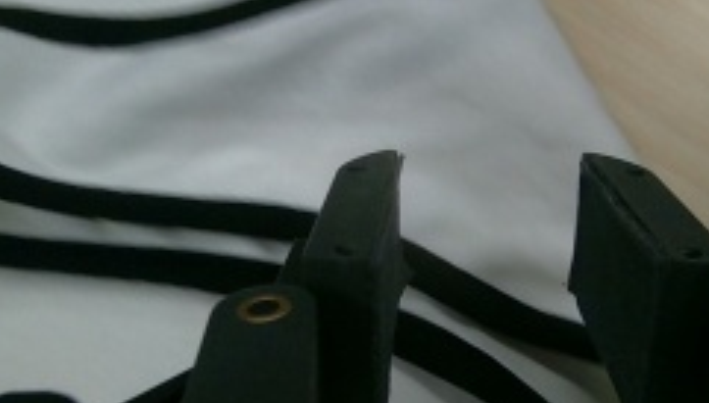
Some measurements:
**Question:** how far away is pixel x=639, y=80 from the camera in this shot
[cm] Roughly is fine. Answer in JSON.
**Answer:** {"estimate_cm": 14}

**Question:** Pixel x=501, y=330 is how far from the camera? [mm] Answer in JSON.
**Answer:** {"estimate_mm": 114}

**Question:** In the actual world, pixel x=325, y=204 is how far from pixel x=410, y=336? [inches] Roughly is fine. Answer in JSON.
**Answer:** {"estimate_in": 1}

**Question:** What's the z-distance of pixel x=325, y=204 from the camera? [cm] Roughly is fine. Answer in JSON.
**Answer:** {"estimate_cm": 8}

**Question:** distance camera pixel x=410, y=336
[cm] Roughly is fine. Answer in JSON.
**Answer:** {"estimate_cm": 10}

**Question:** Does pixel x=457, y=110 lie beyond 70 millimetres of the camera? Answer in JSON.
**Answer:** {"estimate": true}

